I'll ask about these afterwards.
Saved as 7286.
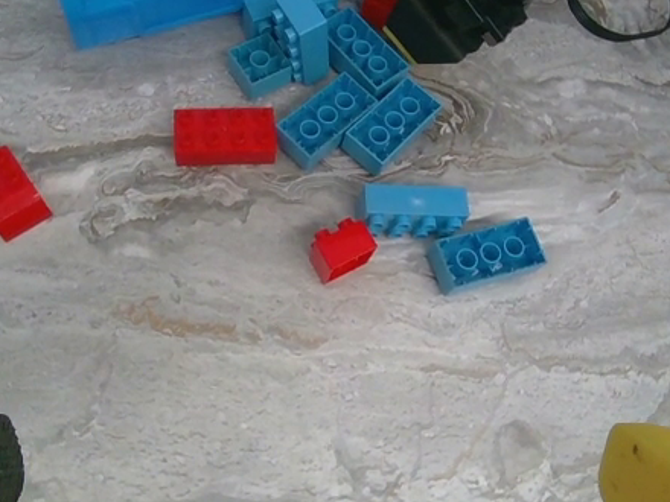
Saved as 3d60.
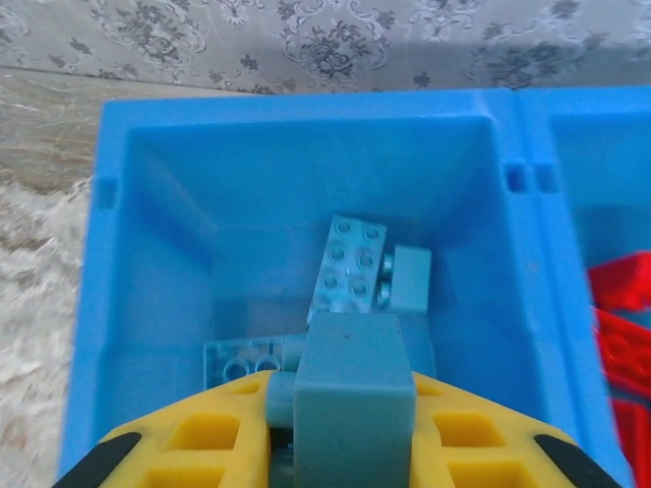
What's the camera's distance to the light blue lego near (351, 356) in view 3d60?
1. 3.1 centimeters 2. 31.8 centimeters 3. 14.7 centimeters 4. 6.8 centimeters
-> 4.
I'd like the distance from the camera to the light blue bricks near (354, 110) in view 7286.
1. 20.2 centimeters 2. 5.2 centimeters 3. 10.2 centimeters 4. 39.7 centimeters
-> 4.
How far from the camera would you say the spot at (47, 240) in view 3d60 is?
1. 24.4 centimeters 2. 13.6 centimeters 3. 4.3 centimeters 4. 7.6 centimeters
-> 1.
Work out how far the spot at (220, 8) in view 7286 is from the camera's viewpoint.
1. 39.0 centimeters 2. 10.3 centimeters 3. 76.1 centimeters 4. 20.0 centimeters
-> 1.
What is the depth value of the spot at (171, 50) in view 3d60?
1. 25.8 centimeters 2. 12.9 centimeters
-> 1.
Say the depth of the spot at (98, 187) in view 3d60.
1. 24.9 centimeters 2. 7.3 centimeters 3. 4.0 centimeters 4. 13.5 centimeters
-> 4.
